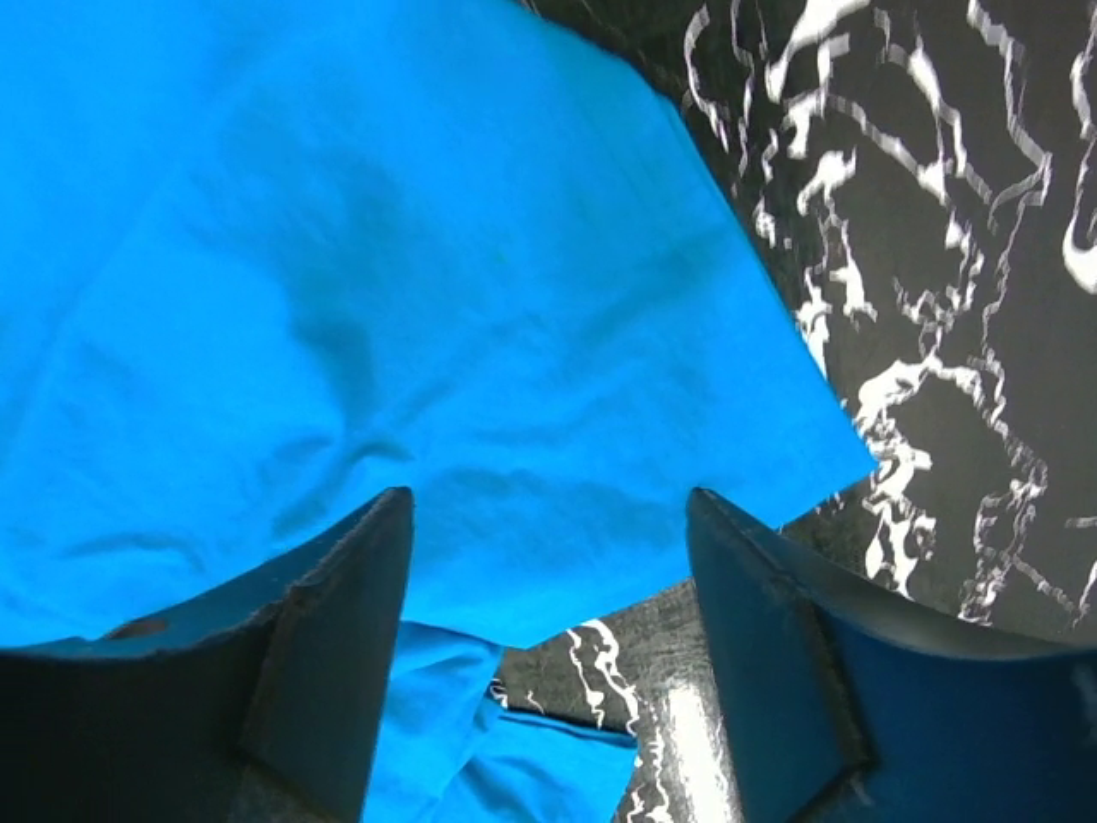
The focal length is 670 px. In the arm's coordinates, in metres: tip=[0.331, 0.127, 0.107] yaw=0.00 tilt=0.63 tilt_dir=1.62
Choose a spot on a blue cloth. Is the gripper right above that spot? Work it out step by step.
Blue cloth: at (336, 249)
Spot straight below the gripper: (560, 408)
Offset right in the picture ≈ -0.075 m
Offset up in the picture ≈ 0.056 m
Picture right, in the arm's axes = (cos(yaw), sin(yaw)) = (cos(0.00), sin(0.00)) = (1.000, 0.000)
Picture up, in the arm's axes = (-sin(yaw), cos(yaw)) = (0.000, 1.000)
Move = offset right × picture right + offset up × picture up = -0.075 × (1.000, 0.000) + 0.056 × (0.000, 1.000) = (-0.075, 0.056) m
Goal = tip + move = (0.331, 0.127) + (-0.075, 0.056) = (0.256, 0.183) m
Distance to move = √((-0.075)² + 0.056²) = 0.094 m
Lined up (within 0.02 m)? 0.094 ≥ 0.02, so no
